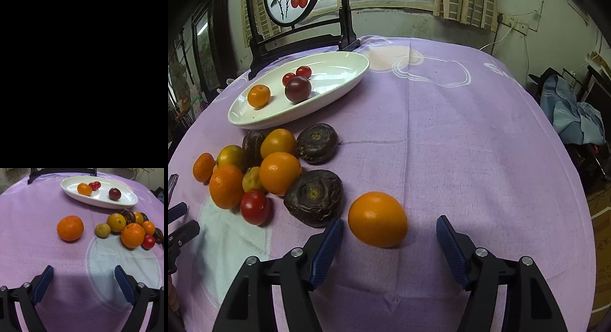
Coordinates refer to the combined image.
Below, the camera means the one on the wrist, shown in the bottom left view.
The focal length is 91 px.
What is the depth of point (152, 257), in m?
0.149
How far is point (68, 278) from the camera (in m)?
0.116
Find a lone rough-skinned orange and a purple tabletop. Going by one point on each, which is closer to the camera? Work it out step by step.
Lone rough-skinned orange: at (70, 228), depth: about 13.1 cm
Purple tabletop: at (26, 216), depth: about 17.6 cm
Depths: 13.1 < 17.6
Closer: lone rough-skinned orange
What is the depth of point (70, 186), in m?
0.269
